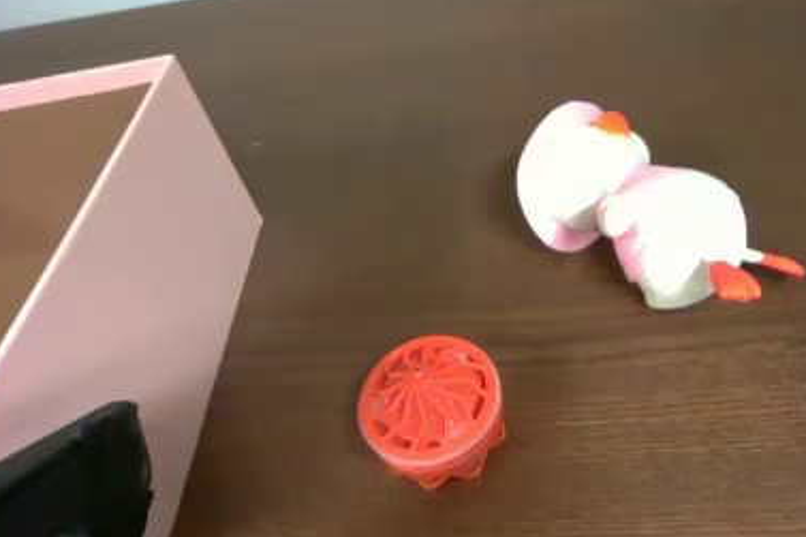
Edge to edge, how wide is the orange spoked disc? Tell me briefly.
Just about 5.1 centimeters.
What's the z-distance of the orange spoked disc from the camera? Tell me briefly.
24.0 centimeters or so.
